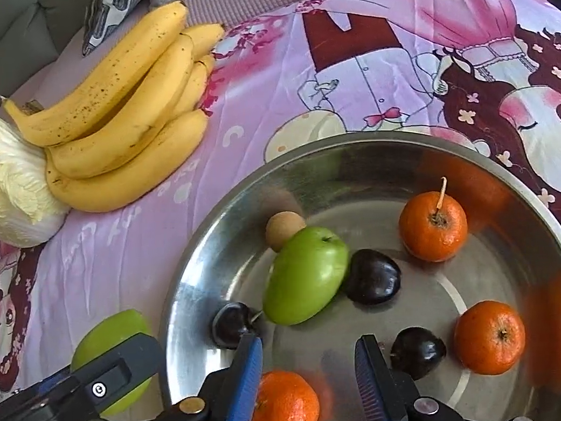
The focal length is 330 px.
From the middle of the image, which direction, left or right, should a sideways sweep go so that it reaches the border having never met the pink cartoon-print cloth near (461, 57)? left
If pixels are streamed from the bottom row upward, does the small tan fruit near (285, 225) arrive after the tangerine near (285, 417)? yes
